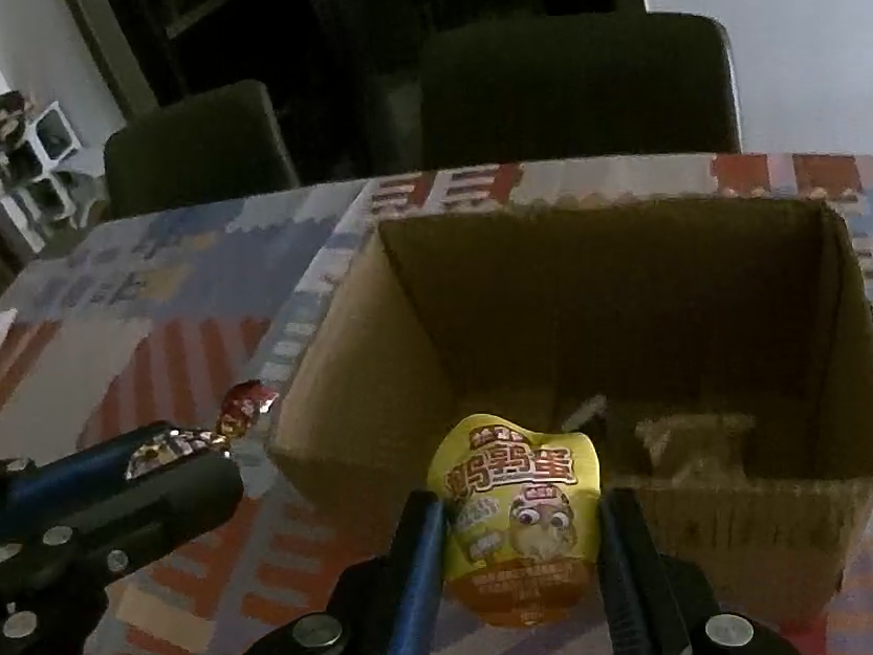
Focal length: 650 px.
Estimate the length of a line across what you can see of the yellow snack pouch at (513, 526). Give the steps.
Real size ≈ 4.0 cm
Edges: (513, 424), (513, 626)
Size in the image = 626 - 424 = 202 px
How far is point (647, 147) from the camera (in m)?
0.64
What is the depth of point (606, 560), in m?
0.10
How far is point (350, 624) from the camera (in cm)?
8.0
